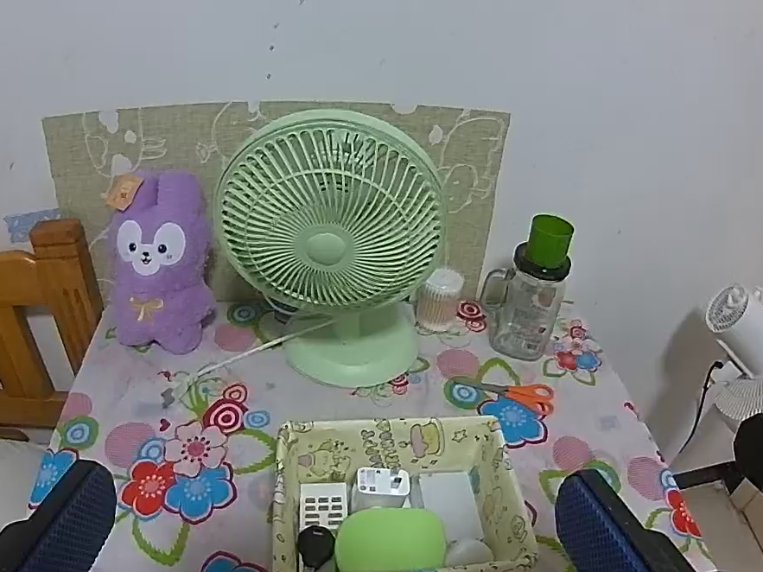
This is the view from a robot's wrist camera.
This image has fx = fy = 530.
If the photo were rotated a quarter turn counterclockwise, would the purple plush end up nearer the bottom or top?
bottom
If this photo were flipped horizontally, which side would the purple plush be on, left or right?
right
In a Cartesian frame with y pointing up over the image, would subtracting the y of the purple plush from the y of the green fan give a positive or negative number?
positive
